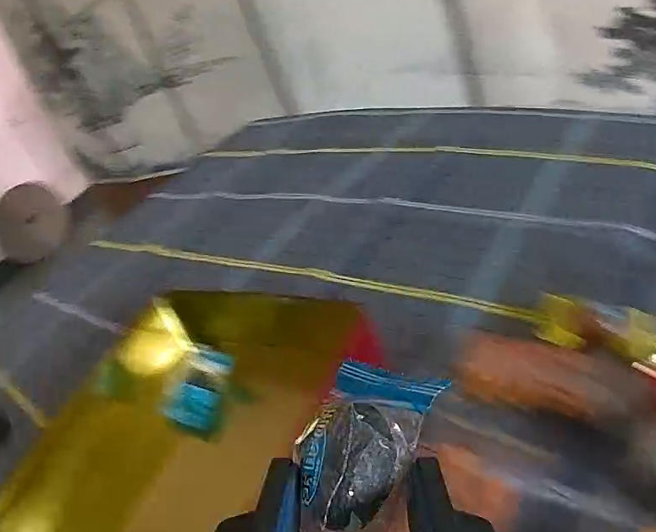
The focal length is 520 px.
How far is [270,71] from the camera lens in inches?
52.74

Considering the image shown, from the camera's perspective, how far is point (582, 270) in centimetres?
31.6

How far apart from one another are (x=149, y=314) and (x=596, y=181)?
0.371 metres

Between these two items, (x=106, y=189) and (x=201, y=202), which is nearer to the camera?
(x=201, y=202)

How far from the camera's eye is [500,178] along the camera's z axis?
44.6 cm

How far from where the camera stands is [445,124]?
58.4 centimetres

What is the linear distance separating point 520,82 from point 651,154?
0.676 m

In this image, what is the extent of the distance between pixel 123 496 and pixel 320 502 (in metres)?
0.237

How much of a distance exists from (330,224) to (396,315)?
0.155 meters

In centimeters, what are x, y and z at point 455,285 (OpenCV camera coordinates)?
(8.6, 1.2, 34.6)

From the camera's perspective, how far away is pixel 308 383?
1.033 feet

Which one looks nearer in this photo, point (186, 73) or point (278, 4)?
point (278, 4)

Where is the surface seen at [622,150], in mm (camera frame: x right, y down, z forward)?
(273, -119, 429)

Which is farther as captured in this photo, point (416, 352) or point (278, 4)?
point (278, 4)

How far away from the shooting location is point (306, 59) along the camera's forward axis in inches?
49.59

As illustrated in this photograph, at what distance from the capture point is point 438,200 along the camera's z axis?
0.446 metres

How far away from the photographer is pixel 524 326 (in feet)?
0.965

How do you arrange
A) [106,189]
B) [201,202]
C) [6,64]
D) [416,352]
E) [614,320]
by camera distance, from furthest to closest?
1. [6,64]
2. [106,189]
3. [201,202]
4. [416,352]
5. [614,320]

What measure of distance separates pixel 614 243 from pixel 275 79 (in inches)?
46.50

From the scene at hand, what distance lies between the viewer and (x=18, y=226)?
2.658 meters

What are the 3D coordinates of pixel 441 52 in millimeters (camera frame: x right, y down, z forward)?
(243, -483, 1076)

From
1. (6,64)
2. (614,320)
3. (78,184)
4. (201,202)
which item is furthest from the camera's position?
(78,184)

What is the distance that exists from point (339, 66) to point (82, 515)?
116.2 centimetres
